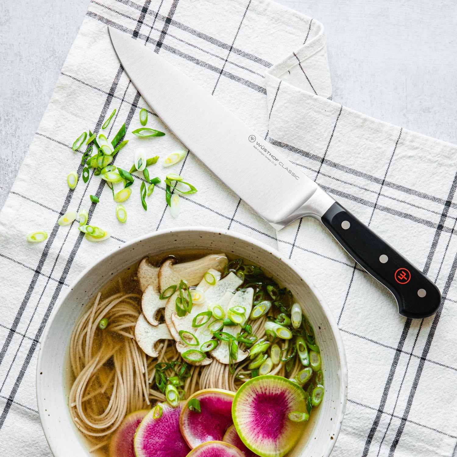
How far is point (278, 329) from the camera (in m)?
0.711
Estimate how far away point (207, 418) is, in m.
0.693
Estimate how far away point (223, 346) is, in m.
0.710
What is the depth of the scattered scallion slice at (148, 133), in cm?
73.7
